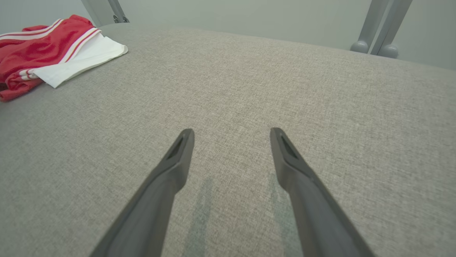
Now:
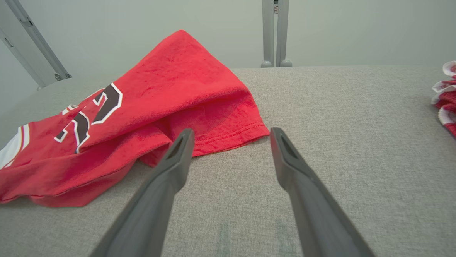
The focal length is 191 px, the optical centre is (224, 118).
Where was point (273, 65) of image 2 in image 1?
[369, 48]
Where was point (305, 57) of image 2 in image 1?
[423, 49]
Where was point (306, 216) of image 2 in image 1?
on the gripper
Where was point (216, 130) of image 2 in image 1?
hidden
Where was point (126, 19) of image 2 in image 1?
out of view
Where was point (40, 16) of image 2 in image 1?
out of view
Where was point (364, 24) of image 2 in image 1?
out of view
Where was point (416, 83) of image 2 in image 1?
out of view
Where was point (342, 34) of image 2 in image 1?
out of view
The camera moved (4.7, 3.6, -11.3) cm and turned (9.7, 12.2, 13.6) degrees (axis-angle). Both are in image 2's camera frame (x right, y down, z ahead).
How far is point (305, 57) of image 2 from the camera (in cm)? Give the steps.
Same point in image 1: (423, 49)
Lens distortion: too large to triangulate
Depth by eye ≈ 66.0 cm
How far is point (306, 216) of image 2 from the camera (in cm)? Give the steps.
Same point in image 1: it moves with the camera, so can't triangulate
Depth by eye ≈ 6.4 cm
